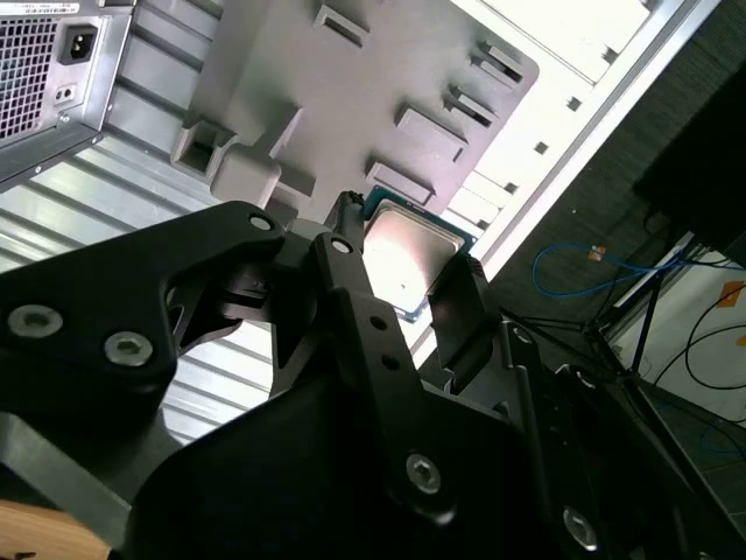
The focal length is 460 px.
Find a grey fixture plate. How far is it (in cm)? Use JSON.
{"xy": [387, 58], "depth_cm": 33.4}
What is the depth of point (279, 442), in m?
0.066
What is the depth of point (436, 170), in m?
0.378
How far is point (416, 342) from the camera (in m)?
0.479
